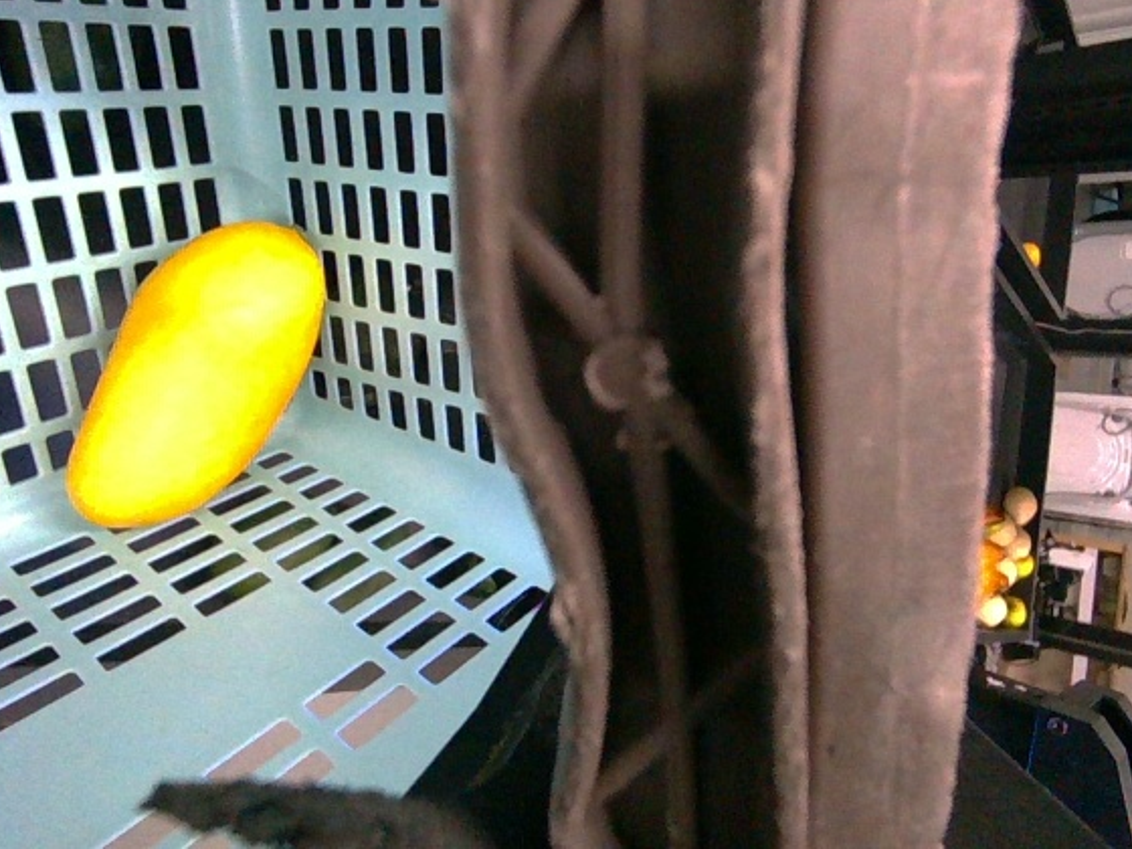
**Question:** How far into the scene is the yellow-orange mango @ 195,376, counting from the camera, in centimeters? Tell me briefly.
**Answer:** The depth of the yellow-orange mango @ 195,376 is 26.6 cm.

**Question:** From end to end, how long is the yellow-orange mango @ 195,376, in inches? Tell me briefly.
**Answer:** Tip to tip, the yellow-orange mango @ 195,376 measures about 4.5 in.

